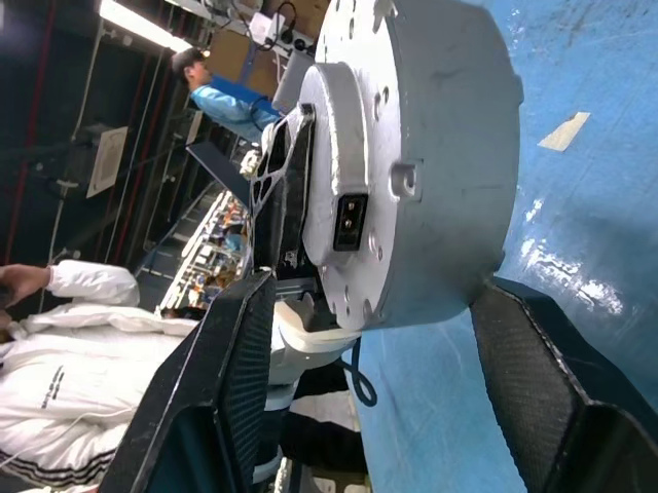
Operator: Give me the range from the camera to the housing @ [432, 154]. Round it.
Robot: 8 cm
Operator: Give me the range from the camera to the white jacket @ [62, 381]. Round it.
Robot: 95 cm
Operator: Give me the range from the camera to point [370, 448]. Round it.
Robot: 34 cm
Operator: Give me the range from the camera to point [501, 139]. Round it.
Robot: 8 cm
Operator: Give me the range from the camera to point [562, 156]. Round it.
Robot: 23 cm
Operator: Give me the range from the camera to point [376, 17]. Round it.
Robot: 9 cm
